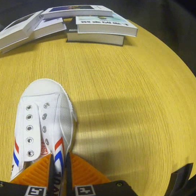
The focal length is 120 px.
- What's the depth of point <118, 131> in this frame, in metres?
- The depth is 0.190 m.
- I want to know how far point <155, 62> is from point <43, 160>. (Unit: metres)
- About 0.345 m, straight-line.
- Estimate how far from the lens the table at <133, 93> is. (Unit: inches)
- 9.1 in.
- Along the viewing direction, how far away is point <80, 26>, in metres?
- Point <80, 26> sits about 0.264 m away.
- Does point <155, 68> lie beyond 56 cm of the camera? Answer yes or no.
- No
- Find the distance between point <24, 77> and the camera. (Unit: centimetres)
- I'd estimate 23.3 cm.
